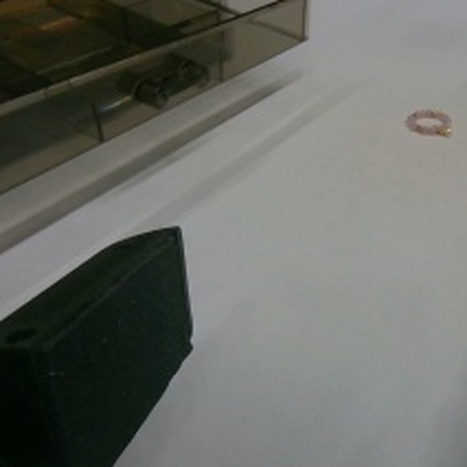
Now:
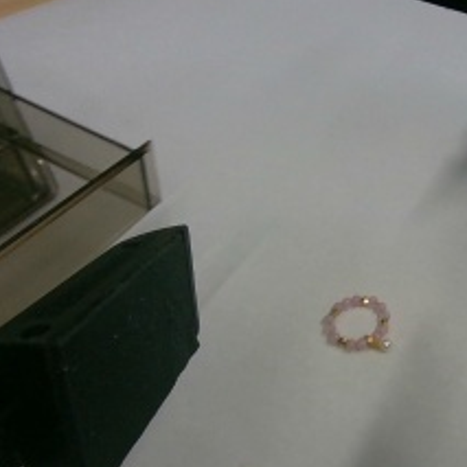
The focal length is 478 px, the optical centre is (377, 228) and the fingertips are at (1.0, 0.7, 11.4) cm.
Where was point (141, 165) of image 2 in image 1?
[304, 3]
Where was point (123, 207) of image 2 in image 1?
[279, 39]
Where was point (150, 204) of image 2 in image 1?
[302, 38]
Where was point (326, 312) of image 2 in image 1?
[409, 115]
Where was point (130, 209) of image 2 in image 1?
[285, 40]
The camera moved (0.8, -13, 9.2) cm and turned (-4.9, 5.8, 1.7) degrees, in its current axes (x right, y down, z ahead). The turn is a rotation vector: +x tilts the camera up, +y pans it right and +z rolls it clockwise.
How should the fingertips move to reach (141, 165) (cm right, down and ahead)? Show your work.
In image 1: (304, 3)
Lens distortion: small
With the camera's turn undone = (304, 3) rotated by (4.9, -5.8, -1.7) degrees = (241, -52)
Parallax in y = -52 − 165 = -217 px
Pixels from centre = -52 − 228 = -280 px
Depth = (focal length × move down − pixels from centre × move ahead) ÷ parallax = (478 × (-13) − (-280) × 9.2) ÷ (-217) = (-6214 − (-2576)) ÷ (-217) = -3638 ÷ (-217) = 16.8 cm
Right of the camera = (x − centre x) × depth ÷ focal length = (141 − 377) × 16.8 ÷ 478 = -8.3 cm
Down from the camera = (y − centre y) × depth ÷ focal length = (165 − 228) × 16.8 ÷ 478 = -2.2 cm
Offset = (right, down, depth) − fingertips = (-8.3, -2.2, 16.8) − (1.0, 0.7, 11.4) = (-9.3, -2.9, 5.4) cm
Would the fingertips close on that exact spot? no
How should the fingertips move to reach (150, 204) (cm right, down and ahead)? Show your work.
In image 1: (302, 38)
Lens distortion: small
With the camera's turn undone = (302, 38) rotated by (4.9, -5.8, -1.7) degrees = (241, -13)
Parallax in y = -13 − 204 = -217 px
Pixels from centre = -13 − 228 = -241 px
Depth = (focal length × move down − pixels from centre × move ahead) ÷ parallax = (478 × (-13) − (-241) × 9.2) ÷ (-217) = (-6214 − (-2217.2)) ÷ (-217) = -3996.8 ÷ (-217) = 18.4 cm
Right of the camera = (x − centre x) × depth ÷ focal length = (150 − 377) × 18.4 ÷ 478 = -8.7 cm
Down from the camera = (y − centre y) × depth ÷ focal length = (204 − 228) × 18.4 ÷ 478 = -0.9 cm
Offset = (right, down, depth) − fingertips = (-8.7, -0.9, 18.4) − (1.0, 0.7, 11.4) = (-9.7, -1.6, 7.0) cm
Would the fingertips close on that exact spot? no
